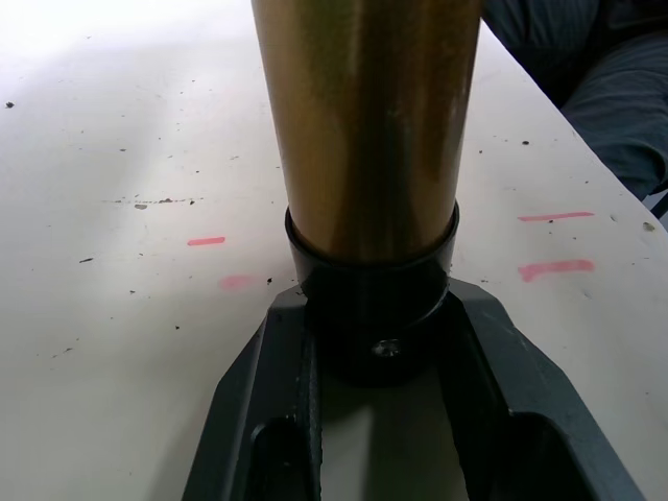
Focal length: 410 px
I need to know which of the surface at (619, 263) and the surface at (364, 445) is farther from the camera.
It would be the surface at (619, 263).
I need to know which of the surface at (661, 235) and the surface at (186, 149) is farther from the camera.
It would be the surface at (186, 149).
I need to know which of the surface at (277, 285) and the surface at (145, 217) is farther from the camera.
It would be the surface at (145, 217).
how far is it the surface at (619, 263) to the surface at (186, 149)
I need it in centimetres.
About 14.6 cm apart.
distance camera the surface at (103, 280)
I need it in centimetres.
About 11.2 cm.
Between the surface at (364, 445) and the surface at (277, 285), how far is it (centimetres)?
About 4.5 cm, straight-line.
